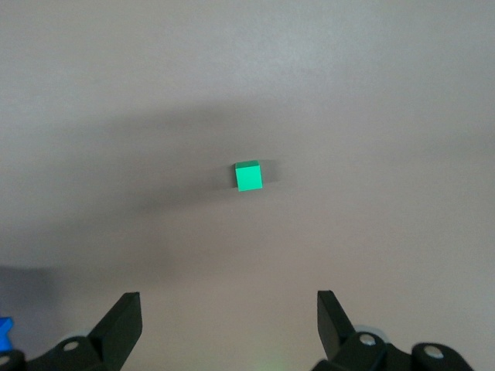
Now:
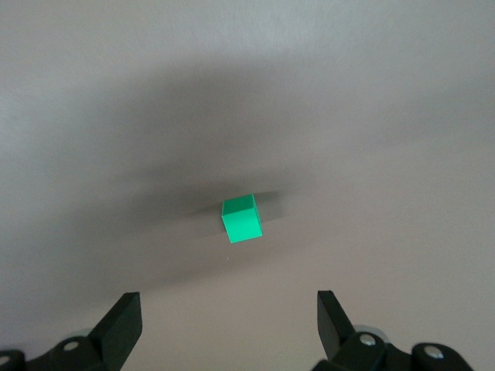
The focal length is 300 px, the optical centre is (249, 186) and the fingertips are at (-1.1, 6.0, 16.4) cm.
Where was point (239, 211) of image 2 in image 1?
[247, 167]
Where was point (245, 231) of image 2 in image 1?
[251, 181]
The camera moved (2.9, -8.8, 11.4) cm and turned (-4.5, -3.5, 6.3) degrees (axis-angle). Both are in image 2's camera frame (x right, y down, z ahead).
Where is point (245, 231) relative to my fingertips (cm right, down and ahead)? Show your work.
Match in image 1: (251, 181)
Lens distortion: small
Corrected for the turn = (251, 181) rotated by (4.5, 3.5, -6.3) degrees = (268, 156)
Disparity in y = 156 - 231 = -75 px
Pixels from centre = 156 - 186 = -30 px
Depth = (focal length * move down - pixels from centre * move ahead) / disparity = (300 * (-8.8) - (-30) * 11.4) / (-75) = (-2640 - (-342)) / (-75) = -2298 / (-75) = 30.6 cm
Right of the camera = (x - centre x) * depth / focal length = (245 - 249) * 30.6 / 300 = -0.4 cm
Down from the camera = (y - centre y) * depth / focal length = (231 - 186) * 30.6 / 300 = 4.6 cm
Offset = (right, down, depth) - fingertips = (-0.4, 4.6, 30.6) - (-1.1, 6.0, 16.4) = (0.7, -1.4, 14.2) cm
Between the fingers? no
